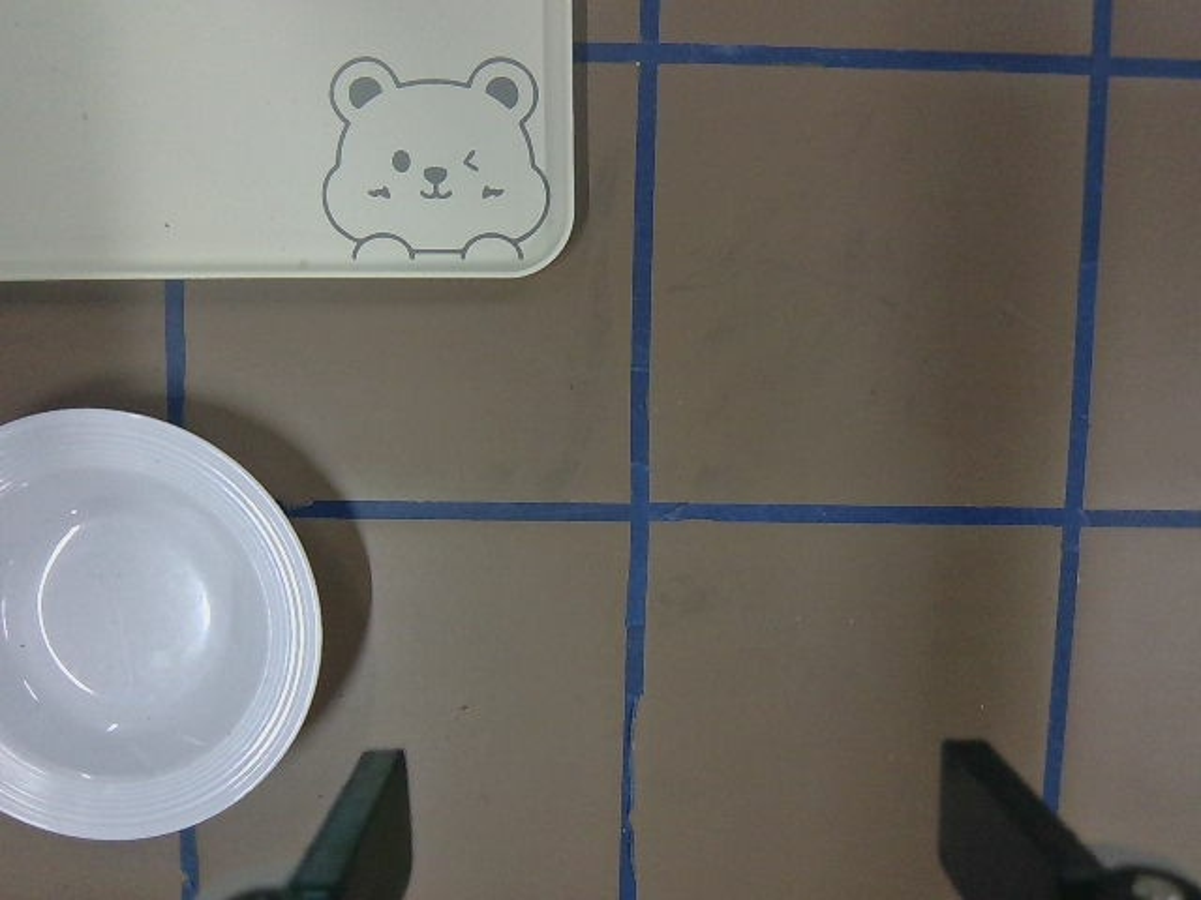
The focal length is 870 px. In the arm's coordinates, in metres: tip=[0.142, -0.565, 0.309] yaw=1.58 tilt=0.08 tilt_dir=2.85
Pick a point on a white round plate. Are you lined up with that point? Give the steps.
White round plate: pixel (160, 614)
Where the gripper would land: (615, 538)
Gap right in the picture ≈ -0.244 m
Gap up in the picture ≈ -0.033 m
Picture right, in the arm's axes = (cos(yaw), sin(yaw)) = (cos(1.58), sin(1.58)) = (-0.009, 1.000)
Picture up, in the arm's axes = (-sin(yaw), cos(yaw)) = (-1.000, -0.009)
Move = gap right × picture right + gap up × picture up = -0.244 × (-0.009, 1.000) + (-0.033) × (-1.000, -0.009) = (0.035, -0.244) m
New position = tip + move = (0.142, -0.565) + (0.035, -0.244) = (0.177, -0.809) m
Length of the move = √(0.035² + (-0.244)²) = 0.246 m
Lined up (within 0.02 m)? 0.246 ≥ 0.02, so no
